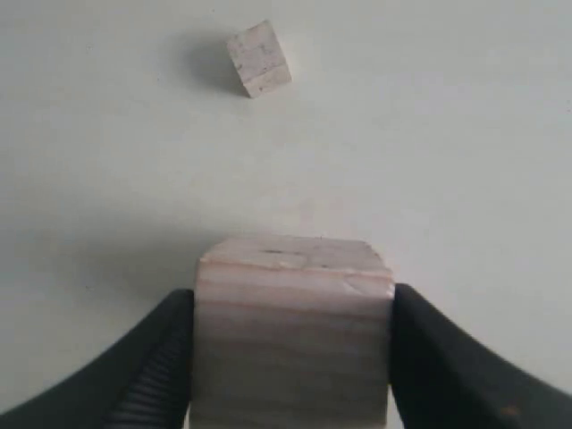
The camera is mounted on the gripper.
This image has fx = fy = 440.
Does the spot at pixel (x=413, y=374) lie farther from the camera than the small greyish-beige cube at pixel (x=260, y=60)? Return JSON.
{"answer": false}
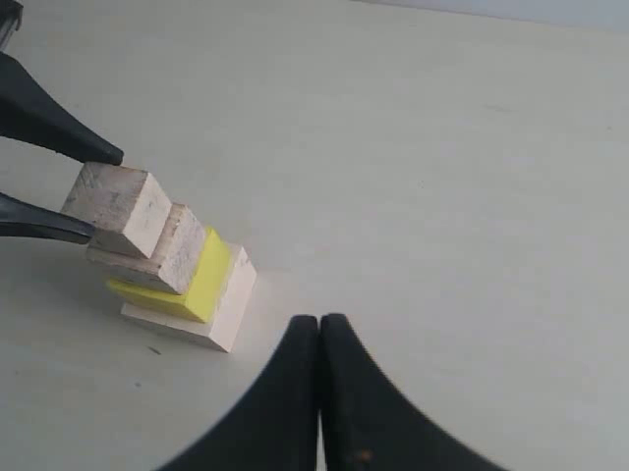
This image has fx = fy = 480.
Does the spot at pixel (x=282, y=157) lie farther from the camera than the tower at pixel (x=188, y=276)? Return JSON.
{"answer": true}
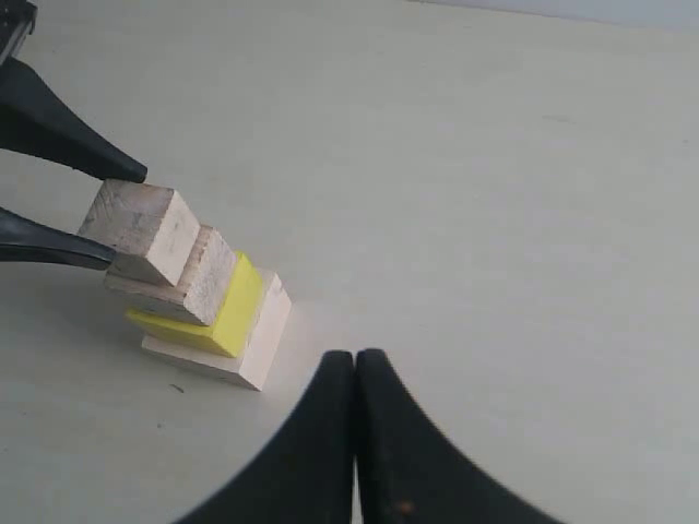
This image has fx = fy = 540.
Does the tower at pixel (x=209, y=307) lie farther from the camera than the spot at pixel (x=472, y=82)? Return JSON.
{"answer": false}
